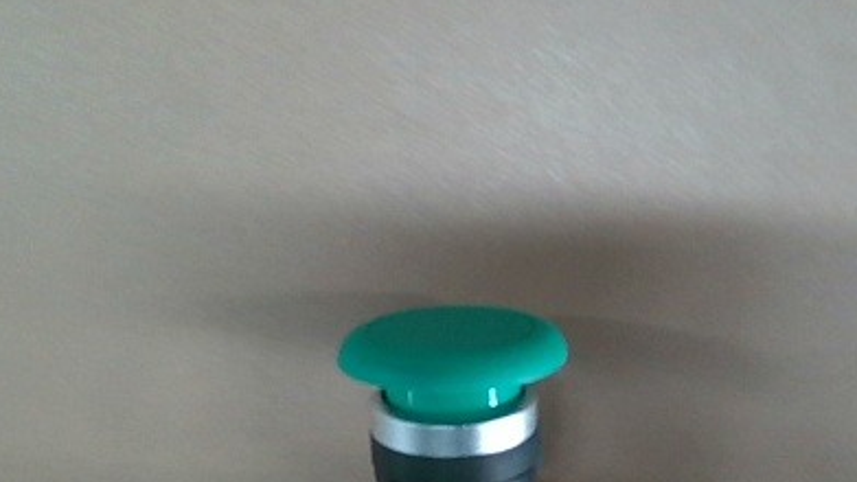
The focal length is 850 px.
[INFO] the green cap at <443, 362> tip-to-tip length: 0.037 meters
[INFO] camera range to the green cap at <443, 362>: 0.135 meters
